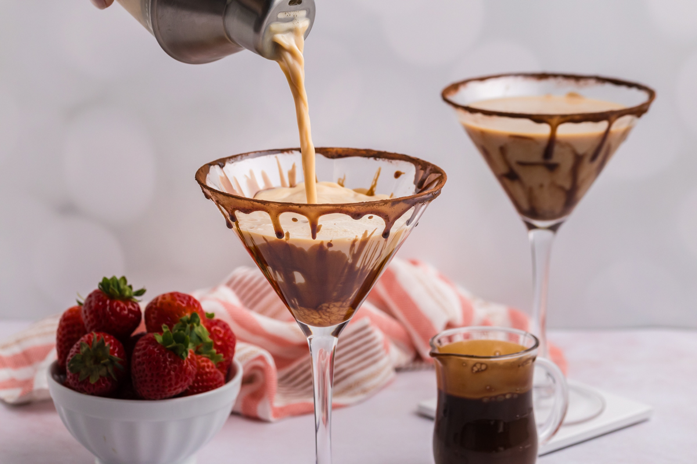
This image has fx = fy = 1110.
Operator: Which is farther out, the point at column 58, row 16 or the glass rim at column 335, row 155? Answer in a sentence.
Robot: Of the point at column 58, row 16 and the glass rim at column 335, row 155, the more remote from the camera is the point at column 58, row 16.
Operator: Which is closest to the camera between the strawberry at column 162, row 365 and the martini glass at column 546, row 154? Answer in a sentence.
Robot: Between the strawberry at column 162, row 365 and the martini glass at column 546, row 154, the one more in the foreground is the strawberry.
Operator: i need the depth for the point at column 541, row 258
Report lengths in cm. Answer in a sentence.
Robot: From the lens, the point at column 541, row 258 is about 62.5cm away.
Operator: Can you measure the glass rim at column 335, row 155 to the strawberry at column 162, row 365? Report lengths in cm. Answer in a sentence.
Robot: As the crow flies, the glass rim at column 335, row 155 to the strawberry at column 162, row 365 is 12.2cm.
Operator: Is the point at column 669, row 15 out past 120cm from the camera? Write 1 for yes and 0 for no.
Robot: 0
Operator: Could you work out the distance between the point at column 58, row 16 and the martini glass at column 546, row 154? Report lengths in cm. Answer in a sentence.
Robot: A straight line from the point at column 58, row 16 to the martini glass at column 546, row 154 would be 31.1cm long.
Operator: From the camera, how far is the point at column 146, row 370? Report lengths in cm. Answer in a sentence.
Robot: The point at column 146, row 370 sits 49.1cm from the camera.
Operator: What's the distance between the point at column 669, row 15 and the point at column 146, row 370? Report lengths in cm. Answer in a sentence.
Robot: The point at column 669, row 15 and the point at column 146, row 370 sit about 41.6cm from each other.
